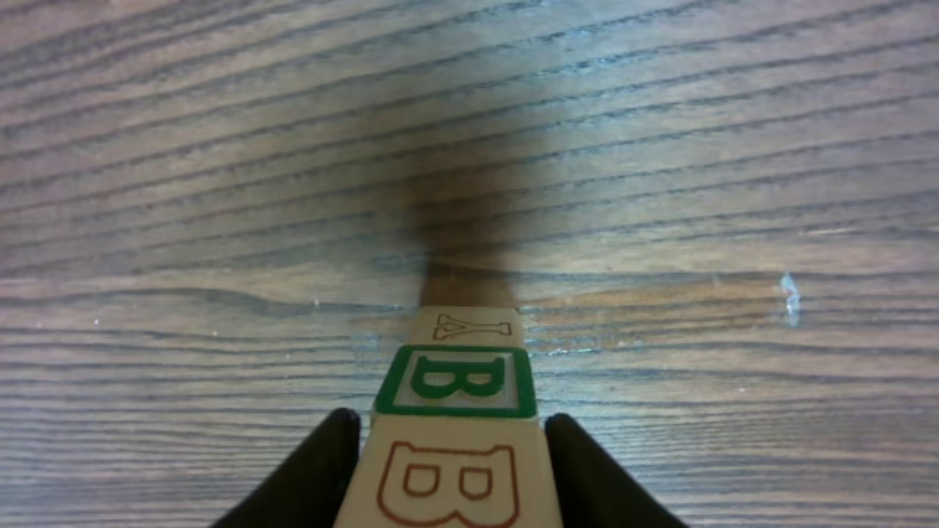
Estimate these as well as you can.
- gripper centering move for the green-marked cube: Left 0.4cm / up 0.9cm
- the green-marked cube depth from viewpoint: 9.7cm
